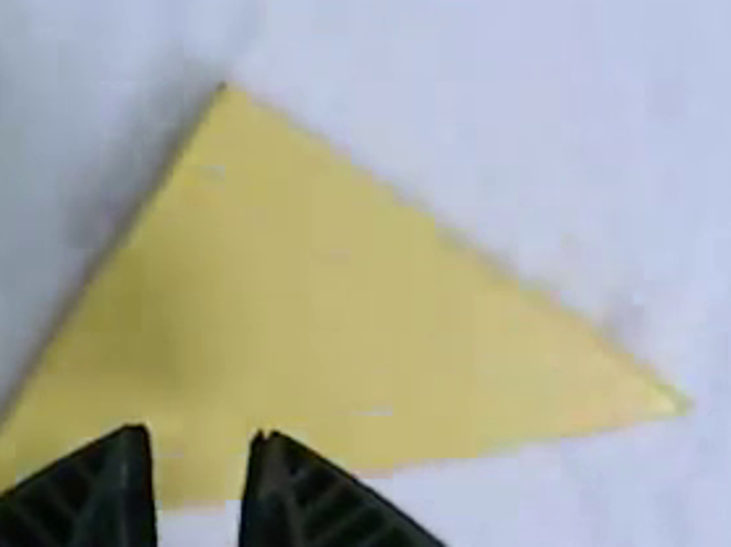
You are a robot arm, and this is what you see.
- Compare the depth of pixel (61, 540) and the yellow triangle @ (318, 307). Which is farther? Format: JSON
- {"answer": "yellow triangle @ (318, 307)"}
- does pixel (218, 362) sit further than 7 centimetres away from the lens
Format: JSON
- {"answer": true}
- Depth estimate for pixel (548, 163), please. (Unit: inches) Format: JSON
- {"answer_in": 5.8}
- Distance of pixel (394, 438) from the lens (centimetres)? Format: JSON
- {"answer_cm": 15.2}
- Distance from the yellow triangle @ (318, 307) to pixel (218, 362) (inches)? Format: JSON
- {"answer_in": 0.6}
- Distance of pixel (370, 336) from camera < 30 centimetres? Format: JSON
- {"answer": true}
